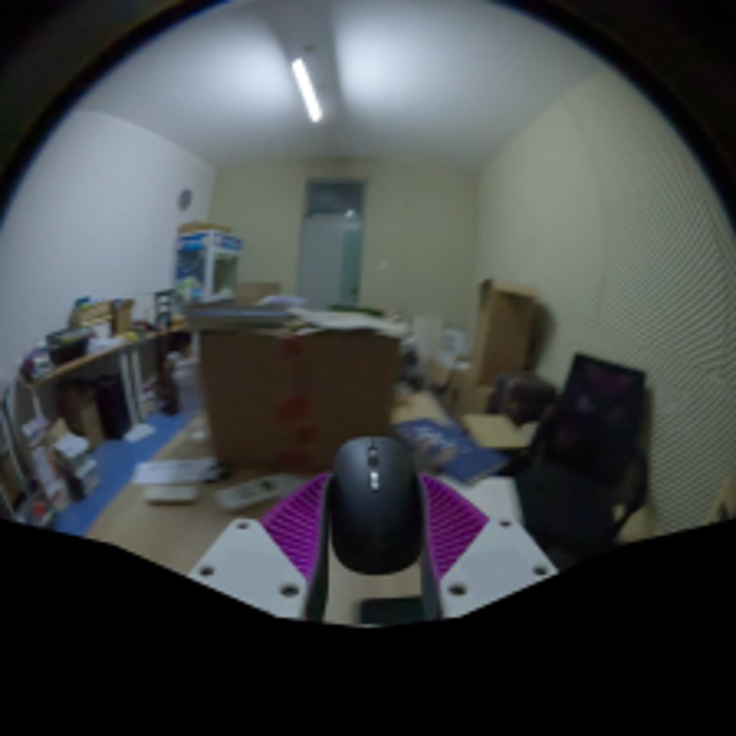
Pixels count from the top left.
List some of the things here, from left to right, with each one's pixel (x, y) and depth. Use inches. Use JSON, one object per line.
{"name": "wooden desk", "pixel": [126, 356], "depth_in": 68.4}
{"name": "white power strip", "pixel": [156, 494], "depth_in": 15.8}
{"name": "blue and white cabinet", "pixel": [208, 261], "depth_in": 107.7}
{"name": "white power strip", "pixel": [267, 487], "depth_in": 19.6}
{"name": "large cardboard box", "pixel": [271, 402], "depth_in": 21.1}
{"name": "white door", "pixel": [323, 238], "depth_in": 137.2}
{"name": "blue book", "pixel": [448, 448], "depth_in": 26.6}
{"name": "large cardboard box", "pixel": [461, 395], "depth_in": 96.9}
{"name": "large cardboard box", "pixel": [507, 313], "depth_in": 74.8}

